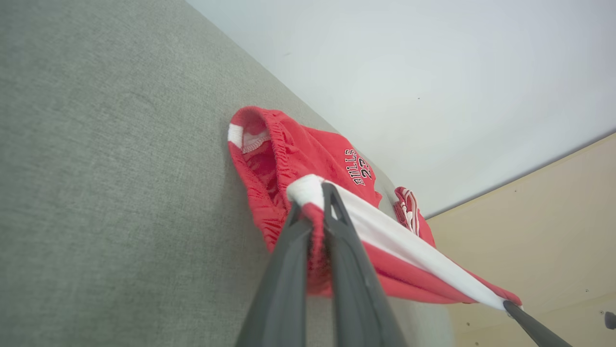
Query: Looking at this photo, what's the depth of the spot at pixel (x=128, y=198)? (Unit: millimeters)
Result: around 131 millimeters
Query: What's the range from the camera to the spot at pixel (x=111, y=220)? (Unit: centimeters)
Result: around 12.1 centimeters
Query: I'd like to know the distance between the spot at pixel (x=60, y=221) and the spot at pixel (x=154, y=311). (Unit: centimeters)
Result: around 6.4 centimeters
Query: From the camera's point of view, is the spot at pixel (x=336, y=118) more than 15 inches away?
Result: yes
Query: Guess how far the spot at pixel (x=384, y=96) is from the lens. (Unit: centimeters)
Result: around 70.2 centimeters
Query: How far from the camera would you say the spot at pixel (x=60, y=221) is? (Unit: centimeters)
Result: around 10.5 centimeters
